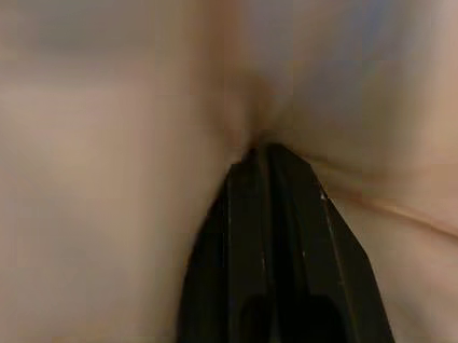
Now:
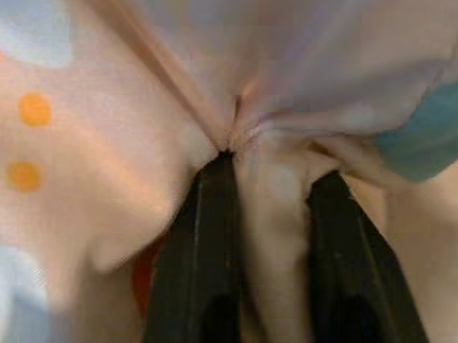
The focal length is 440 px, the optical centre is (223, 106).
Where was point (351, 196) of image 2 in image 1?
on the gripper
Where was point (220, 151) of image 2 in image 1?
moved
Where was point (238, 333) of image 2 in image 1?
on the gripper
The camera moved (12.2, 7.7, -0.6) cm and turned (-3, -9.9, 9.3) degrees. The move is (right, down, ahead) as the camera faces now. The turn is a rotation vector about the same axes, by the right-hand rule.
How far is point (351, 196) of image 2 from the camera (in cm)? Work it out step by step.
Same point in image 1: it moves with the camera, so can't triangulate
Estimated depth ≈ 7.7 cm
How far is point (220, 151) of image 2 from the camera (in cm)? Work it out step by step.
Same point in image 1: it moved, so can't triangulate
Estimated depth ≈ 8.6 cm
